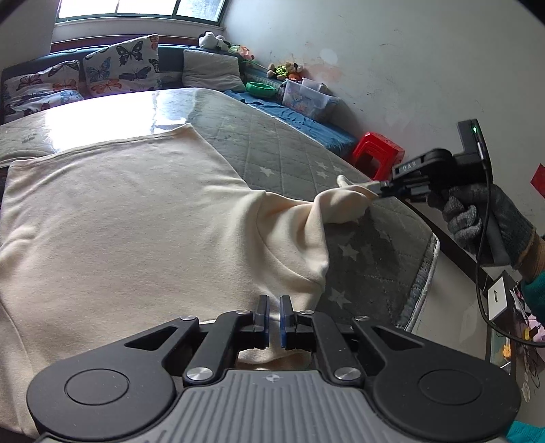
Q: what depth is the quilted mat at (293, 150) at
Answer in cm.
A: 43.8 cm
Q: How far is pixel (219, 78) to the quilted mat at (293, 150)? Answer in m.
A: 1.962 m
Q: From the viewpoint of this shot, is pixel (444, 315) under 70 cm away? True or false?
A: false
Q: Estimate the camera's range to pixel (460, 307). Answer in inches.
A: 59.6 in
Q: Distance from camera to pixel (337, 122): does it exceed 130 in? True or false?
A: false
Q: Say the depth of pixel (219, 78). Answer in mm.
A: 1858 mm
